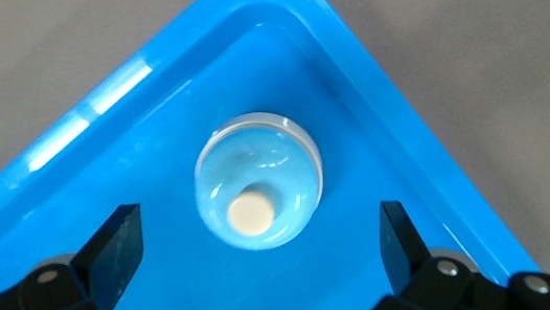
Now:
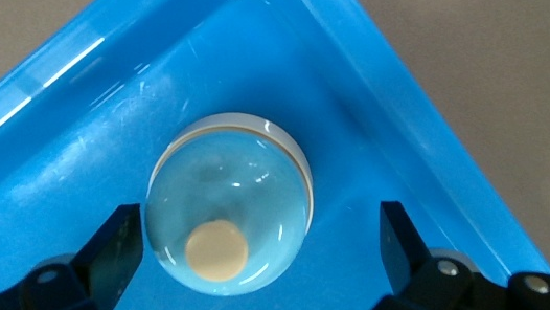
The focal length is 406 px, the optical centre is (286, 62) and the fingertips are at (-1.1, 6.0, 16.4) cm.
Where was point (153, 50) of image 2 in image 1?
[194, 69]
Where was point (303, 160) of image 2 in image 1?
[314, 146]
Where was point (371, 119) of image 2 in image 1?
[366, 117]
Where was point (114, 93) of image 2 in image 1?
[165, 103]
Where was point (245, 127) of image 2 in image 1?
[268, 123]
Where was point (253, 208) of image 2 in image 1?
[276, 183]
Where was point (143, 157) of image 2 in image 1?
[190, 148]
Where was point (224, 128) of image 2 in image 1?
[252, 124]
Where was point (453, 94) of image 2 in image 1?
[430, 94]
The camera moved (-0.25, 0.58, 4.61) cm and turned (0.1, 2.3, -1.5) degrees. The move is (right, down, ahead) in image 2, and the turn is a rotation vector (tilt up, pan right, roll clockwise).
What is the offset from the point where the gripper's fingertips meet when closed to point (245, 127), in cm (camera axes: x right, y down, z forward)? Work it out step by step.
Match in image 1: (268, 123)
Lens distortion: small
Corrected for the turn = (268, 123) rotated by (-0.1, -2.3, 1.5) degrees = (250, 123)
Parallax in x = 250 − 245 = 5 px, too small to triangulate
Depth by eye ≈ 14.9 cm
Right of the camera = (x − centre x) × depth / focal length = (245 − 286) × 14.9 / 406 = -1.5 cm
Down from the camera = (y − centre y) × depth / focal length = (127 − 62) × 14.9 / 406 = 2.4 cm
Offset = (right, down, depth) − fingertips = (-1.5, 2.4, 14.9) − (-1.1, 6.0, 16.4) = (-0.4, -3.6, -1.5) cm
If I closed now, would that point be between the fingertips? no
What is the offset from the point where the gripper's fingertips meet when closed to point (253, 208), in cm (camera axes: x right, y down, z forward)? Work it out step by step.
Match in image 1: (276, 183)
Lens distortion: small
Corrected for the turn = (276, 183) rotated by (-0.1, -2.3, 1.5) degrees = (256, 183)
Parallax in y = 183 − 208 = -25 px
Pixels from centre = 183 − 62 = 121 px
Depth = (focal length × move down − pixels from centre × move ahead) / parallax = (406 × 0.58 − 121 × 4.61) / (-25) = (235.48 − 557.81) / (-25) = -322.33 / (-25) = 12.9 cm
Right of the camera = (x − centre x) × depth / focal length = (253 − 286) × 12.9 / 406 = -1.0 cm
Down from the camera = (y − centre y) × depth / focal length = (208 − 62) × 12.9 / 406 = 4.6 cm
Offset = (right, down, depth) − fingertips = (-1.0, 4.6, 12.9) − (-1.1, 6.0, 16.4) = (0.1, -1.4, -3.5) cm
If I closed now, would that point be between the fingertips? maybe
